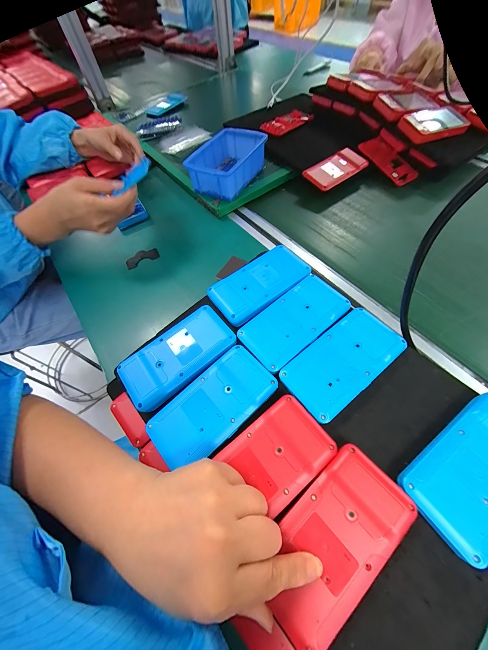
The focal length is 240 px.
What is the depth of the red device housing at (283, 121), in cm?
53.5
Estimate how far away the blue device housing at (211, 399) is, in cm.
22.8
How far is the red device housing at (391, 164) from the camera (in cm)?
46.5
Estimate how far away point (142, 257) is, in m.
0.411
